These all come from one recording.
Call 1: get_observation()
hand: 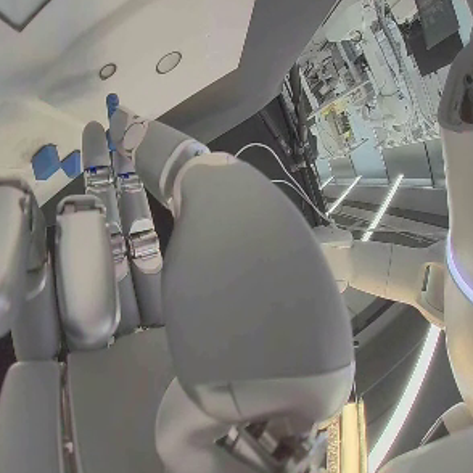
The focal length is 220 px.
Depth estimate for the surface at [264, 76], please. 356 millimetres
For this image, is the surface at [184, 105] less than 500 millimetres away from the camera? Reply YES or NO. YES
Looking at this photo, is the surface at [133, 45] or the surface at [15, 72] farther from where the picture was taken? the surface at [133, 45]
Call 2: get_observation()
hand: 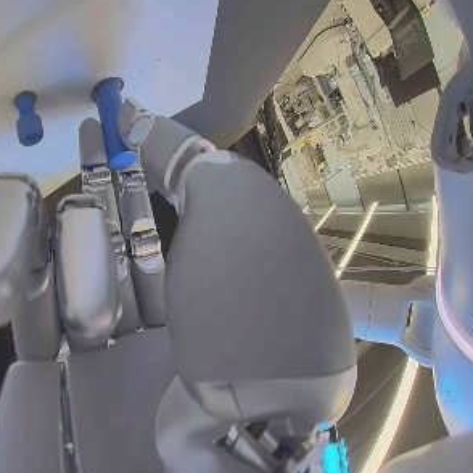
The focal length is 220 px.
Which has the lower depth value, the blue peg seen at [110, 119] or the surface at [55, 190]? the blue peg seen at [110, 119]
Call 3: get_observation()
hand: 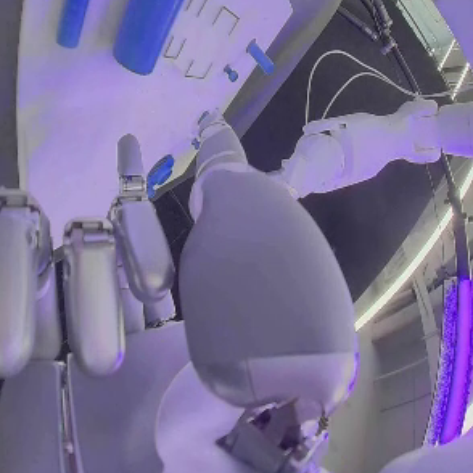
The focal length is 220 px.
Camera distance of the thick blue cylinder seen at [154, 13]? 96 millimetres
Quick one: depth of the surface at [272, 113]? 751 millimetres
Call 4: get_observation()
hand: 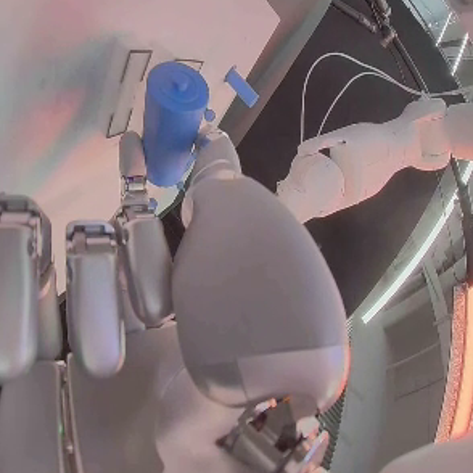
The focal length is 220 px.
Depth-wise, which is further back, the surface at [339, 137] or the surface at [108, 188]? the surface at [339, 137]
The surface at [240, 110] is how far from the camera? 448 millimetres
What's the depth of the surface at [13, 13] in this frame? 32 millimetres
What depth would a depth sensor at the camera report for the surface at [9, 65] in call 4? 43 millimetres
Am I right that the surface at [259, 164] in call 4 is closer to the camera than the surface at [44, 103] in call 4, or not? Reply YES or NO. NO
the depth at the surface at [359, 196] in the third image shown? 995 millimetres
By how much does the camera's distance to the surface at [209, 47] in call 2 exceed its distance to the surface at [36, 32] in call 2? 104 millimetres
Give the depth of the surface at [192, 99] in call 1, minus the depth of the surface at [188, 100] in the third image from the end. 42 millimetres
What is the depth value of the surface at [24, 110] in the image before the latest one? 84 millimetres
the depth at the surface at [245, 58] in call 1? 238 millimetres
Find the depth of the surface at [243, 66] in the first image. 260 millimetres
